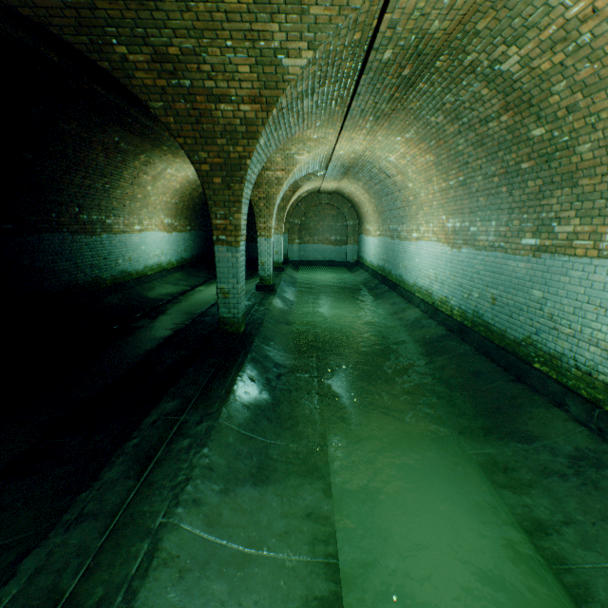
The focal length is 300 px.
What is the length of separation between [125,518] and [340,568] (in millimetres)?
1708

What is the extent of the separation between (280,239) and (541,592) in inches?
555

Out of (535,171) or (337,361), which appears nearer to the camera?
(535,171)

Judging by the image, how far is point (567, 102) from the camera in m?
3.40

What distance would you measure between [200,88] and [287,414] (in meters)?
4.45

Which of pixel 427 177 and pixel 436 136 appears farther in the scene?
pixel 427 177

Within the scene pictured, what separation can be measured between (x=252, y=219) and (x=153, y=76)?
638 inches

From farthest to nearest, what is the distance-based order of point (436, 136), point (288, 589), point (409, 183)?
1. point (409, 183)
2. point (436, 136)
3. point (288, 589)

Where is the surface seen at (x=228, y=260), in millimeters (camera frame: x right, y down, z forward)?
(-1322, -756, 5320)

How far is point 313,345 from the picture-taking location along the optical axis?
6703 millimetres

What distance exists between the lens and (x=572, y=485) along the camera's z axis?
9.88 feet

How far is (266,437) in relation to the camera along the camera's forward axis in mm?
3602

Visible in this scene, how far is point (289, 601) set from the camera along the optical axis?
2.07 meters

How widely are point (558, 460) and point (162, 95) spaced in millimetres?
6486

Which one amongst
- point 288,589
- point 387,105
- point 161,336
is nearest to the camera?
point 288,589

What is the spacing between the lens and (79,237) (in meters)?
8.24

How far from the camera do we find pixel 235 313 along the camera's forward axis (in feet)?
18.2

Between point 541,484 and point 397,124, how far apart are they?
6.49 meters

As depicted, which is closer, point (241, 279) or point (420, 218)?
point (241, 279)

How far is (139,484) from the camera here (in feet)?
8.47

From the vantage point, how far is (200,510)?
2.46 metres

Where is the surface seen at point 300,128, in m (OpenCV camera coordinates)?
(-0.06, -3.37, 5.85)

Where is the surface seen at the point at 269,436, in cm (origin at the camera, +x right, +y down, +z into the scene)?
(-41, 158, 363)
